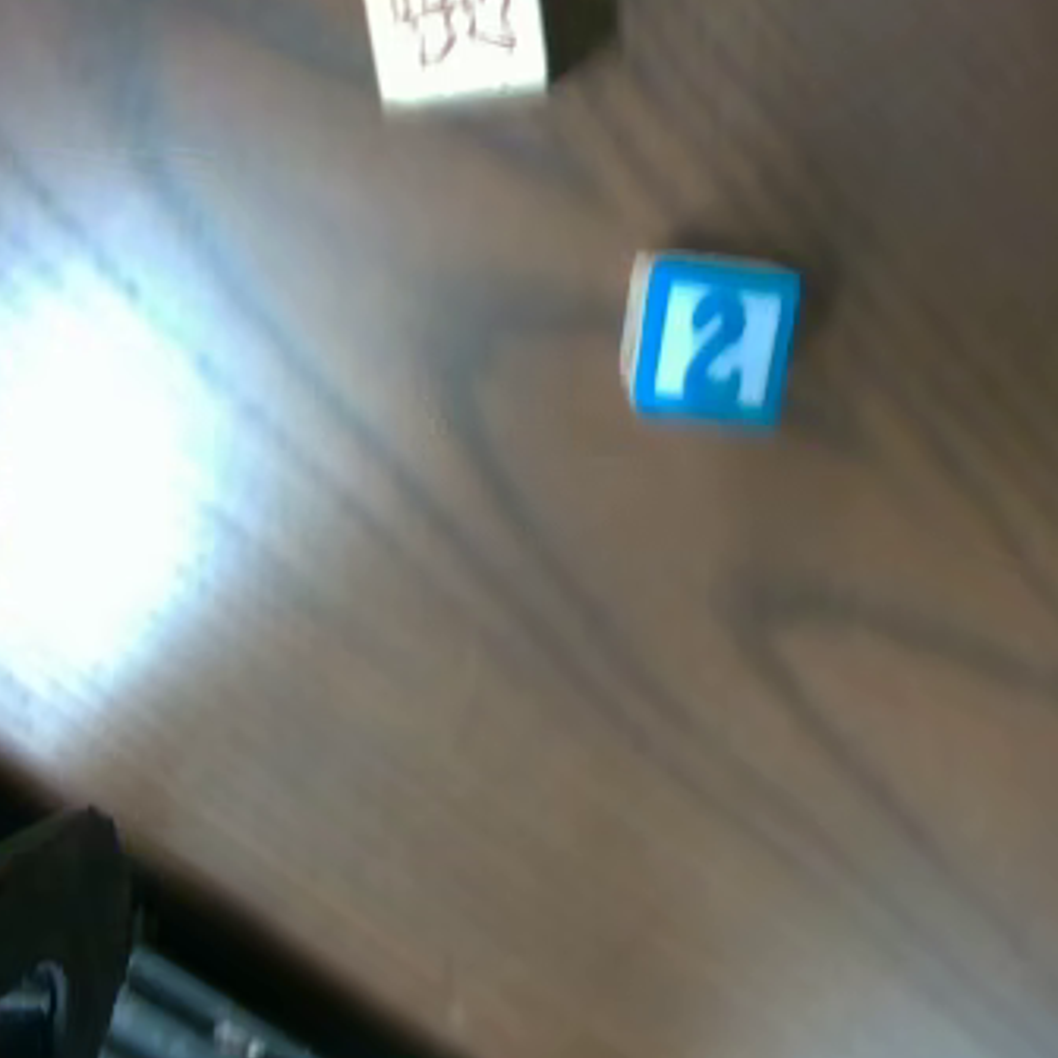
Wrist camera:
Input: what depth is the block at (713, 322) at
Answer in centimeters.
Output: ~19.7 centimeters
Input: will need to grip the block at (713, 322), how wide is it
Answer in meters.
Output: ~0.031 meters
